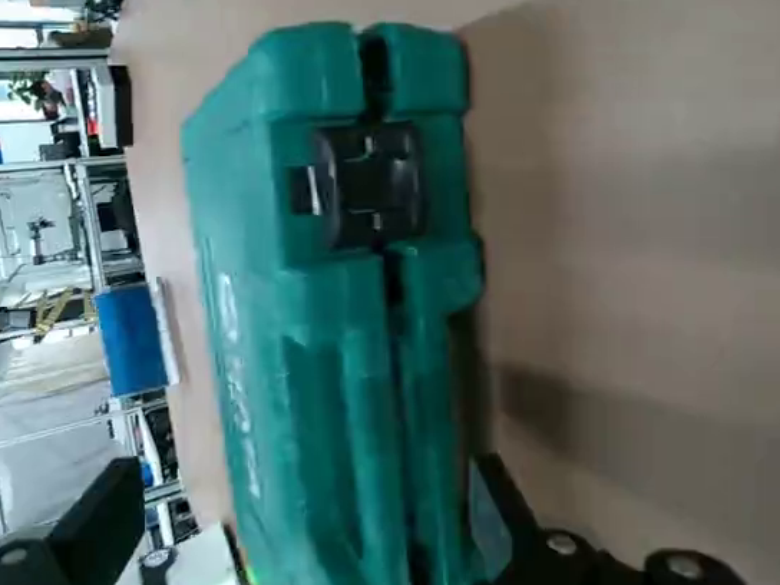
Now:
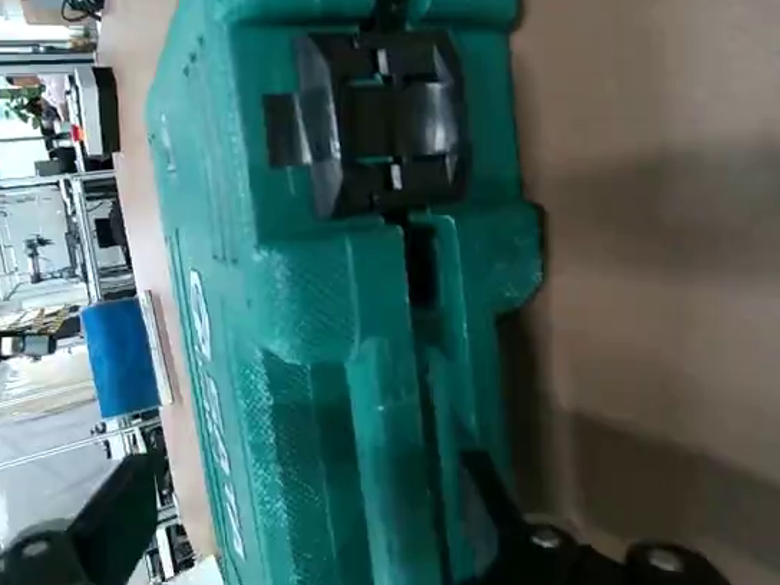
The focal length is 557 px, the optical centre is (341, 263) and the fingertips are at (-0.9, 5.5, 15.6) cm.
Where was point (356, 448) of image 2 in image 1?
[346, 404]
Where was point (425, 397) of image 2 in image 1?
[395, 369]
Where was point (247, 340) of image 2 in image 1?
[271, 329]
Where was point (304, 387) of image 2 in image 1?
[311, 362]
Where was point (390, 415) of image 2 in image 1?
[370, 381]
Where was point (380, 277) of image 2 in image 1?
[365, 289]
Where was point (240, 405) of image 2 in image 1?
[263, 375]
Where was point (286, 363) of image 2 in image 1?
[299, 345]
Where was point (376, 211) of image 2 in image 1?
[363, 244]
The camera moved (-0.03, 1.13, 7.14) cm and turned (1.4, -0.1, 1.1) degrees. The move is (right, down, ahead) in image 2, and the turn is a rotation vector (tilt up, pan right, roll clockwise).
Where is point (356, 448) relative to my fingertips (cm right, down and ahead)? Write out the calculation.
Match in image 1: (346, 404)
Lens distortion: small
Corrected for the turn = (346, 404) rotated by (-1.4, 0.1, -1.1) degrees = (350, 418)
Disparity in y = 418 - 448 = -30 px
Pixels from centre = 418 - 263 = 155 px
Depth = (focal length × move down - pixels from centre × move ahead) / disparity = (557 × 1.13 - 155 × 7.14) / (-30) = (629.41 - 1106.7) / (-30) = -477.29 / (-30) = 15.9 cm
Right of the camera = (x - centre x) × depth / focal length = (356 - 341) × 15.9 / 557 = 0.4 cm
Down from the camera = (y - centre y) × depth / focal length = (448 - 263) × 15.9 / 557 = 5.3 cm
Offset = (right, down, depth) - fingertips = (0.4, 5.3, 15.9) - (-0.9, 5.5, 15.6) = (1.3, -0.2, 0.3) cm
Between the fingers? yes
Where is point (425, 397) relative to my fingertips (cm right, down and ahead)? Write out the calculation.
Match in image 1: (395, 369)
Lens distortion: small
Corrected for the turn = (395, 369) rotated by (-1.4, 0.1, -1.1) degrees = (398, 382)
Disparity in x = 398 - 425 = -27 px
Pixels from centre = 398 - 341 = 57 px
Depth = (focal length × move right - pixels from centre × move ahead) / disparity = (557 × (-0.03) - 57 × 7.14) / (-27) = (-16.71 - 406.98) / (-27) = -423.69 / (-27) = 15.7 cm
Right of the camera = (x - centre x) × depth / focal length = (425 - 341) × 15.7 / 557 = 2.4 cm
Down from the camera = (y - centre y) × depth / focal length = (397 - 263) × 15.7 / 557 = 3.8 cm
Offset = (right, down, depth) - fingertips = (2.4, 3.8, 15.7) - (-0.9, 5.5, 15.6) = (3.3, -1.7, 0.1) cm
Between the fingers? maybe
